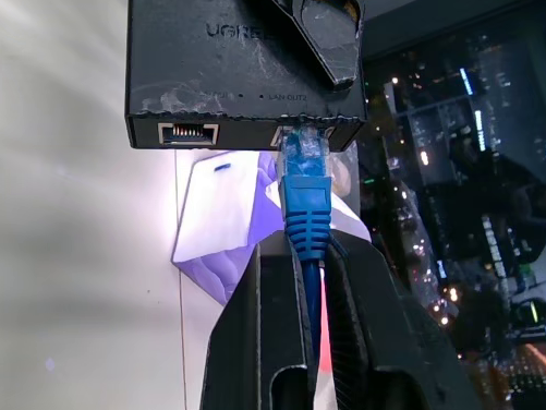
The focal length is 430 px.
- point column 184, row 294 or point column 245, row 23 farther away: Point column 184, row 294
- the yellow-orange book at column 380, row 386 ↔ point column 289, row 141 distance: Can't see any yellow-orange book
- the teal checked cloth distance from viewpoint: Not in this picture
